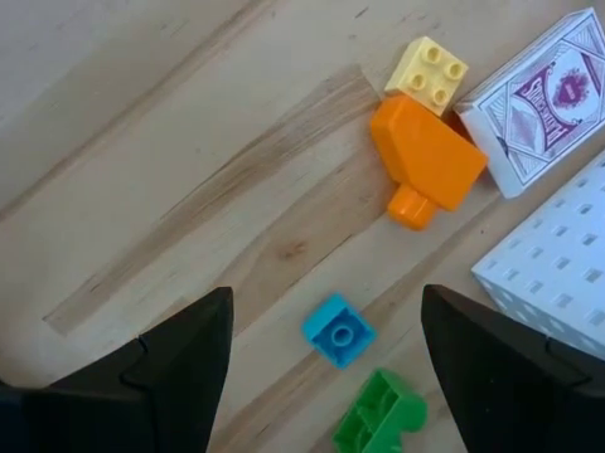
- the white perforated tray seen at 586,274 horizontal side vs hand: right
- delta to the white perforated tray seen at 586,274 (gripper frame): 14.2 centimetres right, 3.9 centimetres down, 9.5 centimetres forward
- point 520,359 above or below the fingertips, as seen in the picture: below
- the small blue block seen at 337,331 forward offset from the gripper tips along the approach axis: 11.8 centimetres
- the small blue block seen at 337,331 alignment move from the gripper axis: 1.5 centimetres right, 8.8 centimetres down
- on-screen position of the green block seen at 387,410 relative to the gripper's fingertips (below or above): below
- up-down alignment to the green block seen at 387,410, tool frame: 14.4 centimetres down
